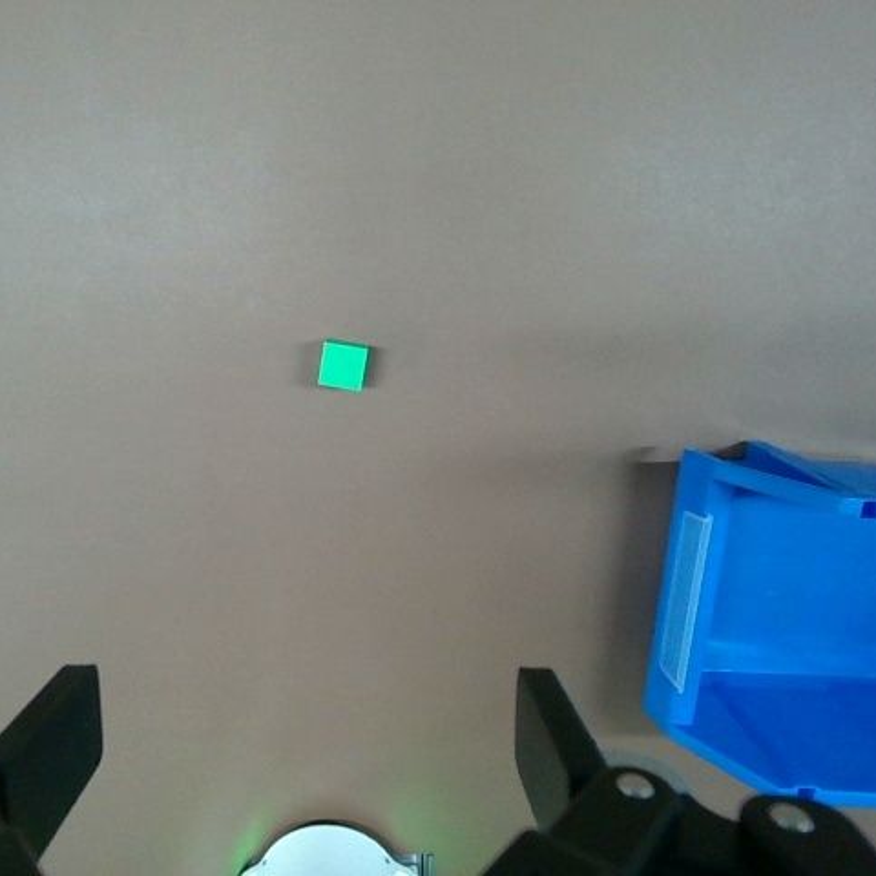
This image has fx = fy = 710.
Looking down the gripper's axis, the fingertips are behind the small bright green cube by 16.3 inches.
The gripper's vertical error to the small bright green cube, expressed in its own frame, is 3.7 inches up.
